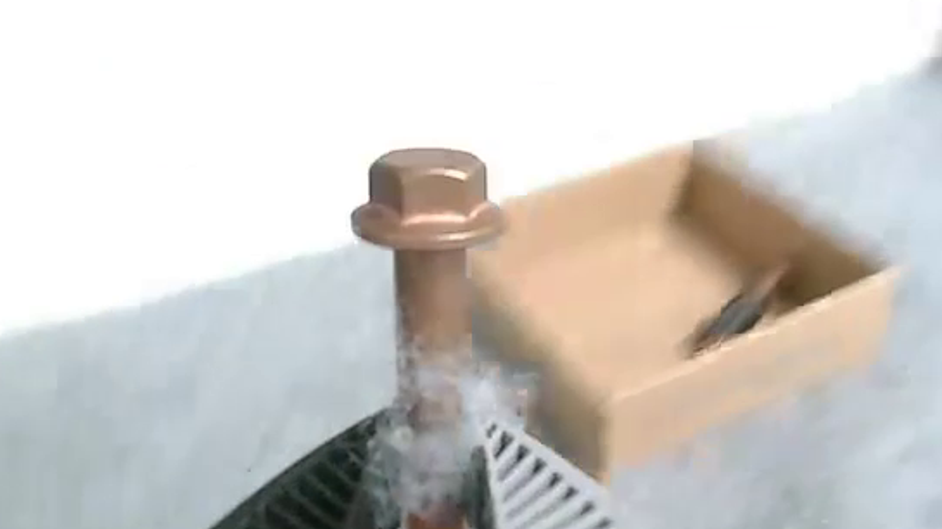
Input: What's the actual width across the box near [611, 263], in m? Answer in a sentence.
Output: The box near [611, 263] is approximately 0.170 m in width.
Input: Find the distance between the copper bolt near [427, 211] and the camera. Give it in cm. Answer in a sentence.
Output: The distance from the camera to the copper bolt near [427, 211] is 11.1 cm.
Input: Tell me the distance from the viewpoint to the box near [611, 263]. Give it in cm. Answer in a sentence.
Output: The box near [611, 263] appears at a camera distance of 46.0 cm.
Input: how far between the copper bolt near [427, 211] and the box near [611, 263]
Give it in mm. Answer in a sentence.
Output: The actual distance between the copper bolt near [427, 211] and the box near [611, 263] is close to 364 mm.
